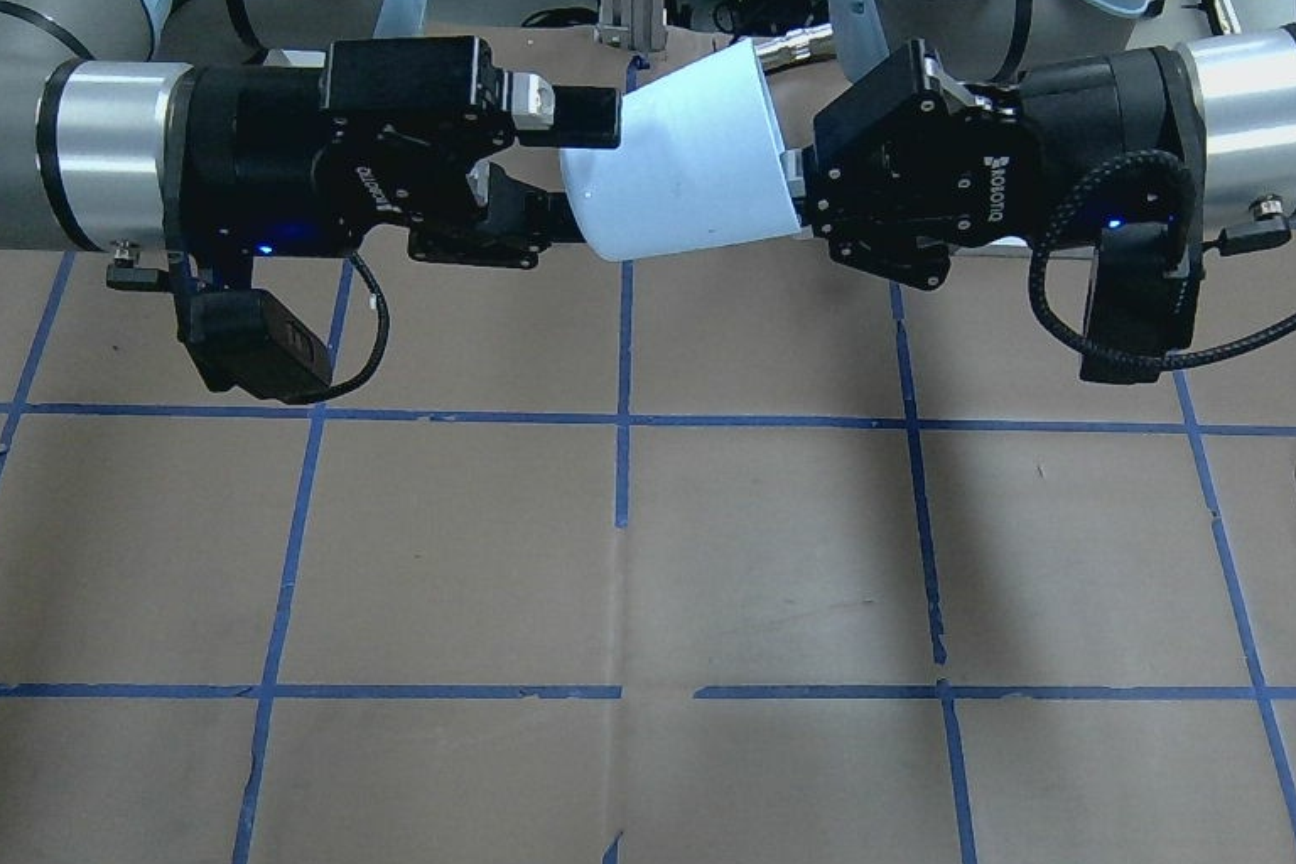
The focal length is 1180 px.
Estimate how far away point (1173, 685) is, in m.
0.87
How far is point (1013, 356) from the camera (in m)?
1.03
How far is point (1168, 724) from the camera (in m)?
0.86
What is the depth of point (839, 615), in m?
0.89
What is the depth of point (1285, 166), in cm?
44.4
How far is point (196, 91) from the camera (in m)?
0.46
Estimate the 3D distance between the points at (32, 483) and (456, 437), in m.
0.33
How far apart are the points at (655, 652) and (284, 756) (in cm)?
26.9
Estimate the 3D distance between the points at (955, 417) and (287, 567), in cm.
54.9
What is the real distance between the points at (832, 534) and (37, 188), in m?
0.61
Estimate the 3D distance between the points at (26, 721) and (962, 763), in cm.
65.9
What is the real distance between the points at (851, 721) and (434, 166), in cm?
53.1
